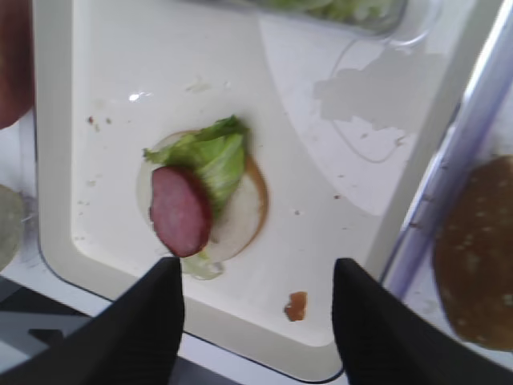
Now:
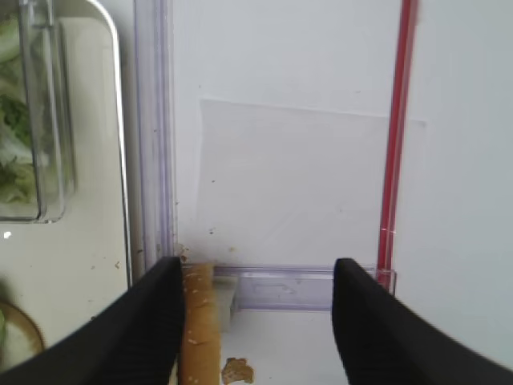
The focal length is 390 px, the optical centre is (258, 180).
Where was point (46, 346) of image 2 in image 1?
[266, 212]
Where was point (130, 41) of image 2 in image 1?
out of view
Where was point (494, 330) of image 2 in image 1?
out of view
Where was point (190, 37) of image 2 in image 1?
out of view
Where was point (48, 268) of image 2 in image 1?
[302, 122]
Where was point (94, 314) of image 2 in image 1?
[338, 194]
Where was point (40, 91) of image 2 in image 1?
out of view
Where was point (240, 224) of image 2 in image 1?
out of view
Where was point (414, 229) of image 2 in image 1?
out of view
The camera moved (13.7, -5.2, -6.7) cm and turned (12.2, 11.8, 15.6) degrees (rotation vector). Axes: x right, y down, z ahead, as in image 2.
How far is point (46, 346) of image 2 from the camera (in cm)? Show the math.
In image 1: (266, 212)
Lens distortion: small
Corrected for the turn = (266, 212) rotated by (-12.2, -11.8, -15.6) degrees = (205, 307)
Parallax in x = 205 - 46 = 159 px
Pixels from centre = 205 - 258 = -53 px
Depth = (focal length * move right - pixels from centre * move ahead) / parallax = (390 * 13.7 - (-53) * (-6.7)) / 159 = (5343 - 355.1) / 159 = 4987.9 / 159 = 31.4 cm
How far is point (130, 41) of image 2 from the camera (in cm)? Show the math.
In image 1: out of view, so can't triangulate
Depth ~ 26.6 cm
